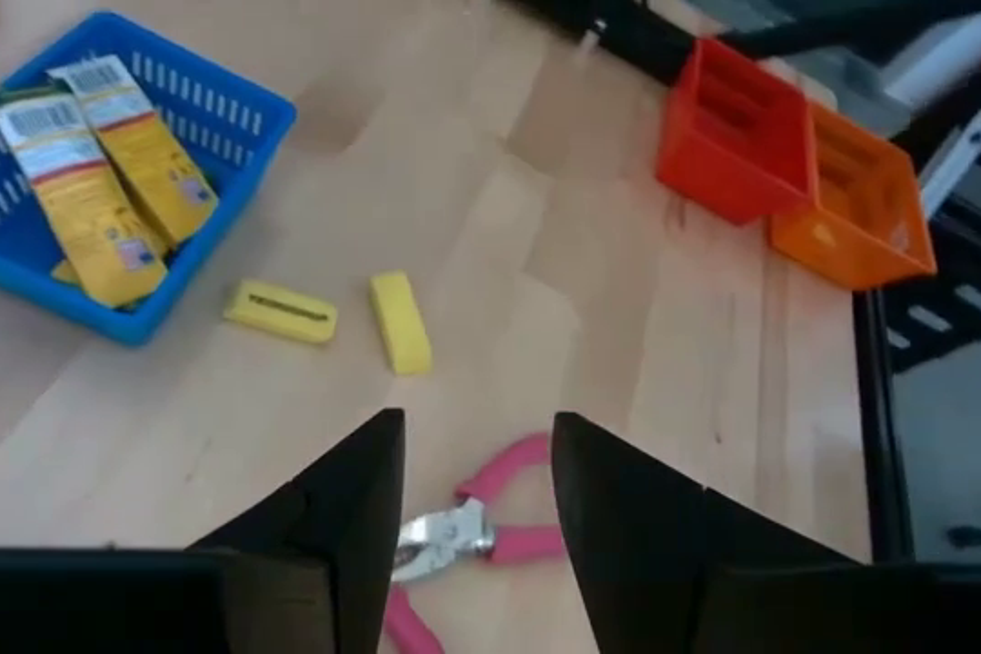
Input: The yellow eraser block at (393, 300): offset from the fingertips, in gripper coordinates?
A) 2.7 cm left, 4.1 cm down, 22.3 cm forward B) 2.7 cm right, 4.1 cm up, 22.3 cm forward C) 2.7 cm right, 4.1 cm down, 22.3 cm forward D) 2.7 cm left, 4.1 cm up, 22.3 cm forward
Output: A) 2.7 cm left, 4.1 cm down, 22.3 cm forward
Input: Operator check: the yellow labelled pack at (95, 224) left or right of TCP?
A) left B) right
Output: A) left
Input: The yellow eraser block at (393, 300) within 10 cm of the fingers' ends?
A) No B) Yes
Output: A) No
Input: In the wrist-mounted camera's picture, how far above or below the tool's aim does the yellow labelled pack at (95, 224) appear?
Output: 1.2 cm up
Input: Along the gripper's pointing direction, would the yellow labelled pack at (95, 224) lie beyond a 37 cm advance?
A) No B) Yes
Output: A) No
